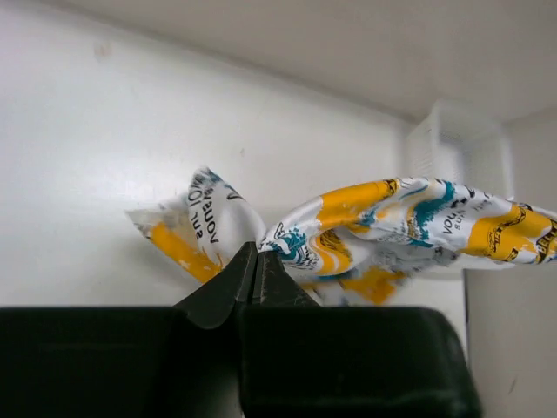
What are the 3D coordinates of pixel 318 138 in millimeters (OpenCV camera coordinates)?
(91, -143, 659)

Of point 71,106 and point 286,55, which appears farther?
point 286,55

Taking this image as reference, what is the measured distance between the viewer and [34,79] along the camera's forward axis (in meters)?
0.460

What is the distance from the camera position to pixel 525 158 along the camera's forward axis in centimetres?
78.2

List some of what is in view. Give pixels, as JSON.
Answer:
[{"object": "fabric", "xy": [383, 226]}]

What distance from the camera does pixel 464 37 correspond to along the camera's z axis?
53.8 centimetres

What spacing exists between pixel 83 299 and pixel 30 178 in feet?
0.574

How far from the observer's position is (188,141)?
1.787 ft

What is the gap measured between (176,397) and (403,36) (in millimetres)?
627

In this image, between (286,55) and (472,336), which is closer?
(286,55)

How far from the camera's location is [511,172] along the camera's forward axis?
31.53 inches

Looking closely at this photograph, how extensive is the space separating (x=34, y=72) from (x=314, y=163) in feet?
1.498

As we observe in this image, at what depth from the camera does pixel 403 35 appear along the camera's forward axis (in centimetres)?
53.9

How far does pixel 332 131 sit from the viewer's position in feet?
2.214

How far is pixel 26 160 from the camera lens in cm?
44.6

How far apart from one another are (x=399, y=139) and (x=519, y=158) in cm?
30.0

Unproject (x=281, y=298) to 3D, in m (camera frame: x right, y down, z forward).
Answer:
(0.002, 0.022, 0.086)

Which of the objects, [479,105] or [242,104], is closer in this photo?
[242,104]
